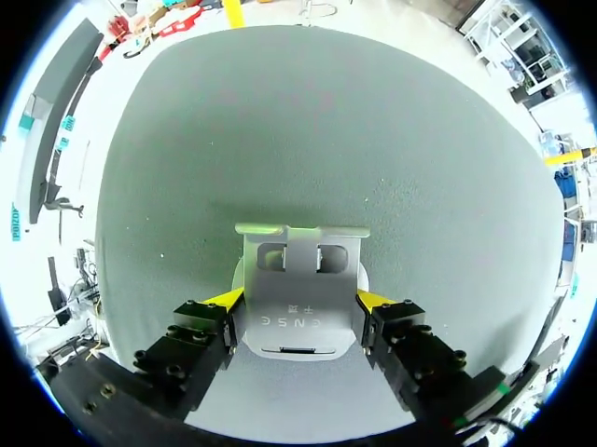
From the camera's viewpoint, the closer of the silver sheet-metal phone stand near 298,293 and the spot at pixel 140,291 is the silver sheet-metal phone stand near 298,293.
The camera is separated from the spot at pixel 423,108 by 5.4in.
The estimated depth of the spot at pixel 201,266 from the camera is 5.1in.
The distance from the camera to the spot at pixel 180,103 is 5.1in.
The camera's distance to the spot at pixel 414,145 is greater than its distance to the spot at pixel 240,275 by 0.9in.
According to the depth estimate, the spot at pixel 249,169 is 5.2in from the camera.
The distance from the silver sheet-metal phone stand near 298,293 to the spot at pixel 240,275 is 1.6in.
